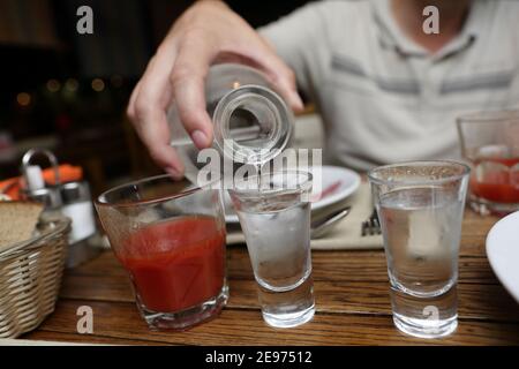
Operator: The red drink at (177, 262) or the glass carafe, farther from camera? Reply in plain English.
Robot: Of the two, the red drink at (177, 262) and the glass carafe, the farther is the glass carafe.
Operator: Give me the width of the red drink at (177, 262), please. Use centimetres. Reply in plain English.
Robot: The estimated width of the red drink at (177, 262) is 5.9 centimeters.
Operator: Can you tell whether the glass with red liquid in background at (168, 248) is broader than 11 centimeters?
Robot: no
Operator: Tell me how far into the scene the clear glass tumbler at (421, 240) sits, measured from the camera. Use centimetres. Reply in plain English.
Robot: The camera sees the clear glass tumbler at (421, 240) at a depth of 37.4 centimeters.
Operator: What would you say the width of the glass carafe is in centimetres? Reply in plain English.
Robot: To grasp the glass carafe, the gripper must open about 8.2 centimeters.
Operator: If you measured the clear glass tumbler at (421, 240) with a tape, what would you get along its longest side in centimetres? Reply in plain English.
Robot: The overall length of the clear glass tumbler at (421, 240) works out to 9.4 centimeters.
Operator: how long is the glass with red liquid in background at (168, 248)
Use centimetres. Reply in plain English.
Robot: End to end, the glass with red liquid in background at (168, 248) spans about 9.2 centimeters.
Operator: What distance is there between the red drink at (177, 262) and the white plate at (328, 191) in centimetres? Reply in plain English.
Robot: The straight-line distance between the red drink at (177, 262) and the white plate at (328, 191) is 22.6 centimeters.
